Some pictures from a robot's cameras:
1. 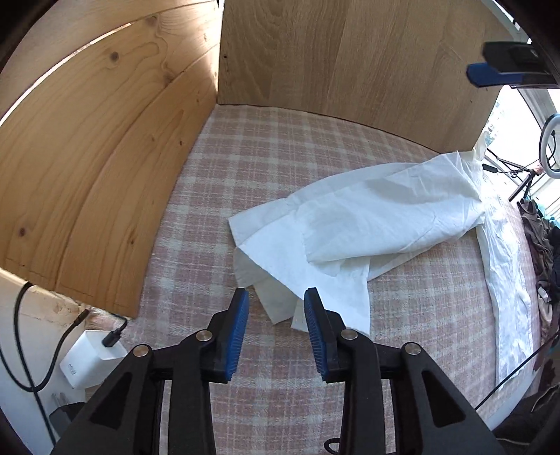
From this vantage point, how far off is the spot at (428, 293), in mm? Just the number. 191
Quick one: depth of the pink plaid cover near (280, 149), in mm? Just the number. 254
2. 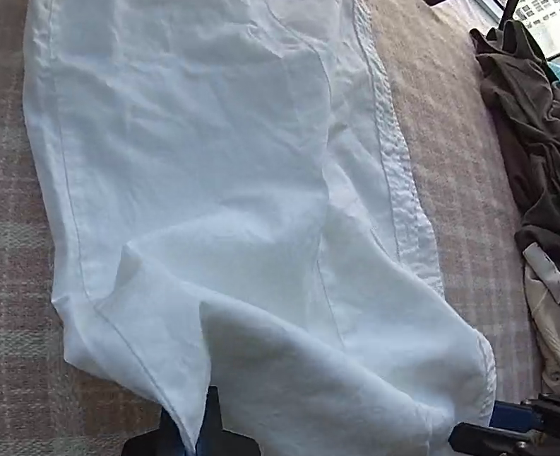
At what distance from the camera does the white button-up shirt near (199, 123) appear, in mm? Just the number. 168
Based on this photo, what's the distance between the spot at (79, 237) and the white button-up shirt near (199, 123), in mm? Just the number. 67
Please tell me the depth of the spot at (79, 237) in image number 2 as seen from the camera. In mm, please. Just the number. 130
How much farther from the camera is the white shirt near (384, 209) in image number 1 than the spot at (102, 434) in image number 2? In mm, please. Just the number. 88
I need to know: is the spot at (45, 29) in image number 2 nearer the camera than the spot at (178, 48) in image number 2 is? Yes
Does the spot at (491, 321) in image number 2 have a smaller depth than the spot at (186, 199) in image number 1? No
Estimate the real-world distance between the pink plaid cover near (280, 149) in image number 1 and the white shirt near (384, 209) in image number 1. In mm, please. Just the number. 143
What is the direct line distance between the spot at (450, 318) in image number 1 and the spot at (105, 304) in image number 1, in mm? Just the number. 341
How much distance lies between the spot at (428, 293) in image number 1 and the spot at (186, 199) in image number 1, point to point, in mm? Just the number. 282
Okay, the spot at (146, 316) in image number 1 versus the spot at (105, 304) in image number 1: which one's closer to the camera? spot at (105, 304) in image number 1
